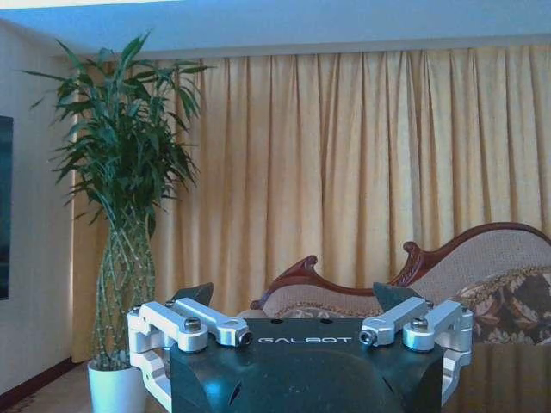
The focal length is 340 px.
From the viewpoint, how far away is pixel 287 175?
8.262 feet

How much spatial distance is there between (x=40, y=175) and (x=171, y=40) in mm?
1278

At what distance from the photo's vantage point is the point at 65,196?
249.7 centimetres

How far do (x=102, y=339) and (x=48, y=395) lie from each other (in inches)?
31.72

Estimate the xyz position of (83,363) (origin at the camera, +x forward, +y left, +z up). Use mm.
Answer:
(2480, 1423, -1125)

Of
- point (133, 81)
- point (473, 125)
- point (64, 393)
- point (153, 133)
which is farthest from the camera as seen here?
point (473, 125)

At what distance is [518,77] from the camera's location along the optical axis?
2.440m

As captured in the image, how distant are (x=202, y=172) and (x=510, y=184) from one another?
7.328 feet

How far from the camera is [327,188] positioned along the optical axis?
2484 mm

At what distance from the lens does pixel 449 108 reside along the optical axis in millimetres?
2460

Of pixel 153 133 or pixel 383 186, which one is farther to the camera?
pixel 383 186

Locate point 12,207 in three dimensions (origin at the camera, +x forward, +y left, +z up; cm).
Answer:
(208.4, 164.0, 2.1)

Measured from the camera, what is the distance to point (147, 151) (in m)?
1.842

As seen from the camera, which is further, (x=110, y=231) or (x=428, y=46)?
(x=428, y=46)

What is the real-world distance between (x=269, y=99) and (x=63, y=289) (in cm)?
209.2

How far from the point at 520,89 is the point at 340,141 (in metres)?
1.346

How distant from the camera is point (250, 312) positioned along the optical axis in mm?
1821

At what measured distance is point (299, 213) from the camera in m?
2.504

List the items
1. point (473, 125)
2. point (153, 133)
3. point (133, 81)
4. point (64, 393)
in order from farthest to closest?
1. point (473, 125)
2. point (64, 393)
3. point (133, 81)
4. point (153, 133)

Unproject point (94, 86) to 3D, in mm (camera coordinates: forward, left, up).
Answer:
(1713, 930, 636)

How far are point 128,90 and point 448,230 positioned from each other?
2.289 metres

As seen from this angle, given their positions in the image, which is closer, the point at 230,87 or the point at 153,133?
the point at 153,133

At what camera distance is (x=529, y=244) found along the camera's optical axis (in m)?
1.807
